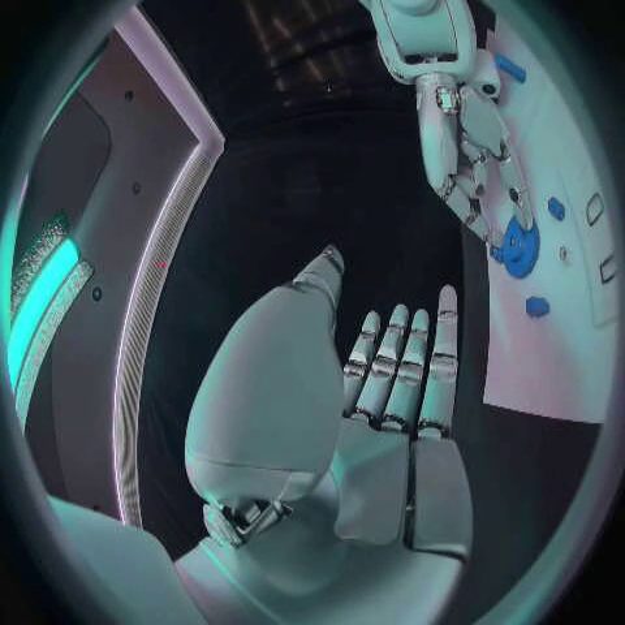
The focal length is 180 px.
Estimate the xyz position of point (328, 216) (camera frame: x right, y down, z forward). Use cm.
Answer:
(5.9, -32.6, 71.4)

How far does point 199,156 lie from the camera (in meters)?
1.31

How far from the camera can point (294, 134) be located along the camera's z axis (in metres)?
1.03

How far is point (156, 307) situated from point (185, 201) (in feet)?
2.60

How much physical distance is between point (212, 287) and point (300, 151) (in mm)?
838

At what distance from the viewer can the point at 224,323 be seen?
757 millimetres

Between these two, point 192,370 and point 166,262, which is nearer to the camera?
point 192,370

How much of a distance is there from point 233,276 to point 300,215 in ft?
1.31

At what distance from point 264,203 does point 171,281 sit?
32.71 inches

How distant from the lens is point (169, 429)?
0.71 m

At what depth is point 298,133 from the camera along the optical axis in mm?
1020

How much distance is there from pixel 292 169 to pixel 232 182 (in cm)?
53.0

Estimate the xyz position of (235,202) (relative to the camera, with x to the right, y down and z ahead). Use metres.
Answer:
(-0.522, -0.575, 1.007)

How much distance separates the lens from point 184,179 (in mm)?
1202

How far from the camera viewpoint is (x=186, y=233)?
1131 mm

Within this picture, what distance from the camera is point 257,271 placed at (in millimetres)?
774

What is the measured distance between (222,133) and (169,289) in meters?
1.60

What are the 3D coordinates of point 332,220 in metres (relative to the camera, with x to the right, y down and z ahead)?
(0.074, -0.306, 0.700)

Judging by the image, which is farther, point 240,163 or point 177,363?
point 240,163

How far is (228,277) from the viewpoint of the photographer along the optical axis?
82.7cm

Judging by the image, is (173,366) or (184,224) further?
(184,224)
